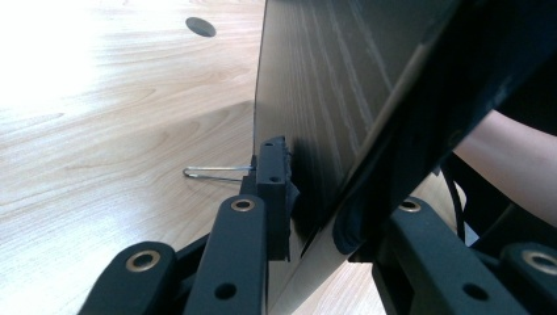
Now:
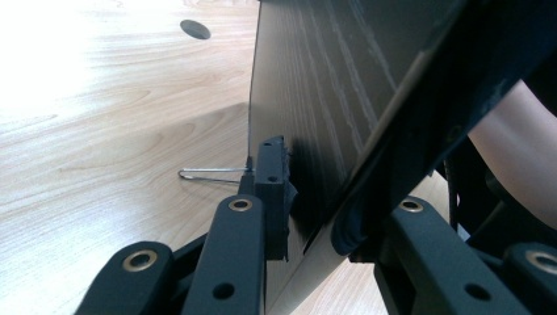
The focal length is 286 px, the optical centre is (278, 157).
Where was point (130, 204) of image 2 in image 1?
[135, 202]
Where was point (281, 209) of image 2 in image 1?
[283, 209]
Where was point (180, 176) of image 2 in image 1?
[185, 175]
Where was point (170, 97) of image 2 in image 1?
[175, 95]
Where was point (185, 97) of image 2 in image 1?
[191, 95]
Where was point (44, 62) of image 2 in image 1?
[51, 60]
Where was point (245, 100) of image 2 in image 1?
[250, 98]
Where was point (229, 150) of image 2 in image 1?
[233, 148]
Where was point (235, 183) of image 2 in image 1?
[240, 181]
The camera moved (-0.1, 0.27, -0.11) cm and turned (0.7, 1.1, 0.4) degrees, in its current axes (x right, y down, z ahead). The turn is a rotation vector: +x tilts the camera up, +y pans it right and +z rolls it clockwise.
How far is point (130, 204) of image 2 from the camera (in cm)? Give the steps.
Same point in image 1: (135, 202)
Lens distortion: small
Corrected for the turn = (135, 202) rotated by (-0.7, -1.1, -0.4) degrees = (128, 207)
Shift in y = 207 - 204 = 3 px, too small to triangulate
Depth by eye ~ 25.2 cm
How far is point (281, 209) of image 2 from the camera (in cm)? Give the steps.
Same point in image 1: (283, 209)
Lens distortion: small
Corrected for the turn = (283, 209) rotated by (-0.7, -1.1, -0.4) degrees = (278, 213)
Shift in y = 213 - 209 = 4 px, too small to triangulate
Depth by eye ~ 8.7 cm
